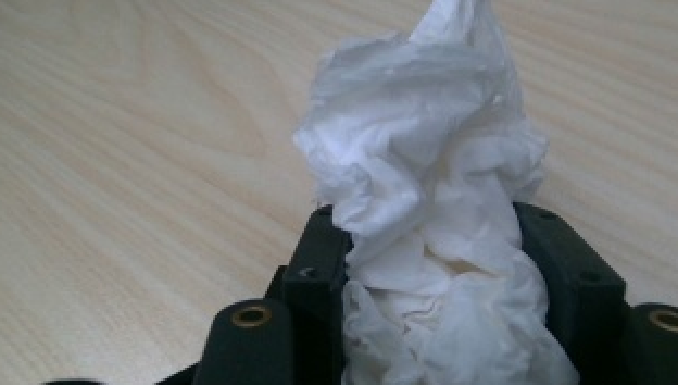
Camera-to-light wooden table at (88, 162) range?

6.2 inches

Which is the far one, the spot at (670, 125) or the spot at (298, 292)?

The spot at (670, 125)

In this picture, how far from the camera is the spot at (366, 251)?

3.2 inches

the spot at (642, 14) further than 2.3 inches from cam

Yes

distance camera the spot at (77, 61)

7.1 inches

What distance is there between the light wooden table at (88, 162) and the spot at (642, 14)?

7.3 inches

